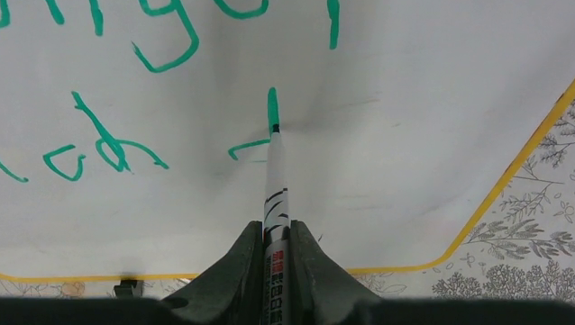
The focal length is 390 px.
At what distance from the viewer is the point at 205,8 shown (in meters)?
0.140

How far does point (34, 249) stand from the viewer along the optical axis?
25.9cm

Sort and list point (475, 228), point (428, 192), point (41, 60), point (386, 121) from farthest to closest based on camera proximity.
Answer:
point (475, 228) > point (428, 192) > point (386, 121) > point (41, 60)

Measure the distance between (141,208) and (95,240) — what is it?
54mm

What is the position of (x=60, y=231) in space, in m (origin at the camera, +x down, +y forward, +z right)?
(0.045, 0.244, -0.146)

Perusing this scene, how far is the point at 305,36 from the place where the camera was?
151 millimetres

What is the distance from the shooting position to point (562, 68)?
17.1 cm

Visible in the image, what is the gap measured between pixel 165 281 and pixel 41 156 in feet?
0.541

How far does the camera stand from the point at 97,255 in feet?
0.884

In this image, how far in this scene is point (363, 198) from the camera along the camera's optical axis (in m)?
0.235

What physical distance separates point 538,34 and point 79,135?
0.202 m

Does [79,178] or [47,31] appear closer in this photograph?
[47,31]

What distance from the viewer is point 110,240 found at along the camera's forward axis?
25.5cm

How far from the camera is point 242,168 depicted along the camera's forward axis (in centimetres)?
20.7

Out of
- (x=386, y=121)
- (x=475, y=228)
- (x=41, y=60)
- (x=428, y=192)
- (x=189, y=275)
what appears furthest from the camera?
(x=475, y=228)

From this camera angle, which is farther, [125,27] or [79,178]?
[79,178]

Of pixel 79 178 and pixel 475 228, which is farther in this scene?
pixel 475 228

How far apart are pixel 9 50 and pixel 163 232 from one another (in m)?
0.139

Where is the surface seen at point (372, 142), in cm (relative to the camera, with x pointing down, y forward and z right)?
(-1.0, 19.8, 4.3)

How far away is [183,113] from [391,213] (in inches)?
5.76

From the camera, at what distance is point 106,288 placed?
31.7 centimetres

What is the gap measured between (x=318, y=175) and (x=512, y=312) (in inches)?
7.20

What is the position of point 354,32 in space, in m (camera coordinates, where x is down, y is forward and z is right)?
(-0.049, 0.151, 0.025)
